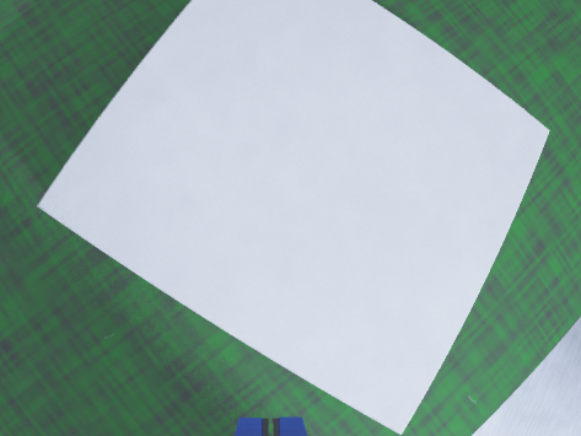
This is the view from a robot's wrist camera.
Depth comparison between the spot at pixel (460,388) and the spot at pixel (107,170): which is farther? the spot at pixel (460,388)
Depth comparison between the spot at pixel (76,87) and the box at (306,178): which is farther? the spot at pixel (76,87)
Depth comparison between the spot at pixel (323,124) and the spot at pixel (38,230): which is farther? the spot at pixel (38,230)
